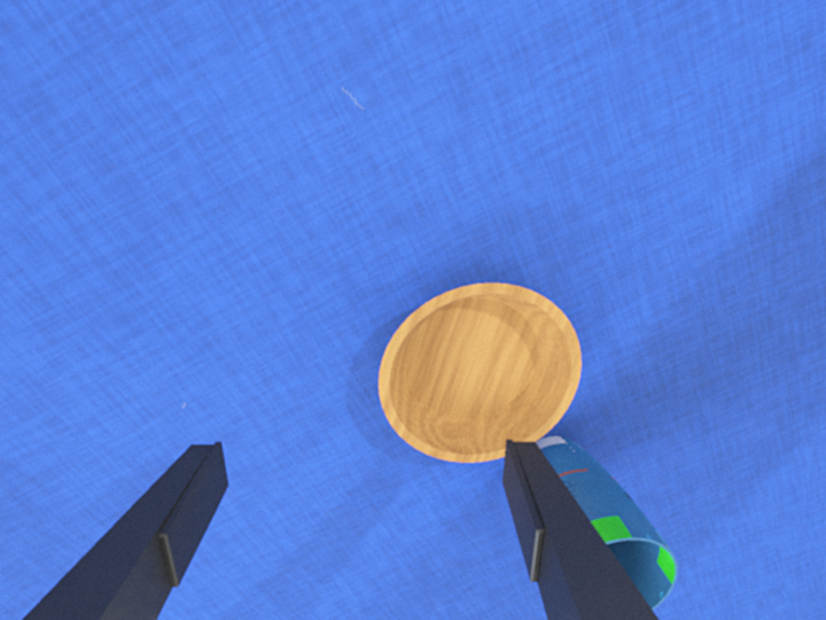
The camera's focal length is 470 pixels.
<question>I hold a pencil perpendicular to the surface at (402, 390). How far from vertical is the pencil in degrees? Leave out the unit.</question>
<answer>62</answer>
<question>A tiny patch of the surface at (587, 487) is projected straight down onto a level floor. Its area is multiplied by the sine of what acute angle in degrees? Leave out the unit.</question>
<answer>3</answer>
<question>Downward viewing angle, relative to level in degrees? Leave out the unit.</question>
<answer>67</answer>
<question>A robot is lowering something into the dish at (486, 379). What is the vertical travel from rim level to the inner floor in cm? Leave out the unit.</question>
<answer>1.5</answer>
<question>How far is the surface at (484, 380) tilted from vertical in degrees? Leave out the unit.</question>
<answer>90</answer>
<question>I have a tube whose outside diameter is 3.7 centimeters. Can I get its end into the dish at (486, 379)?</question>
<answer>yes</answer>
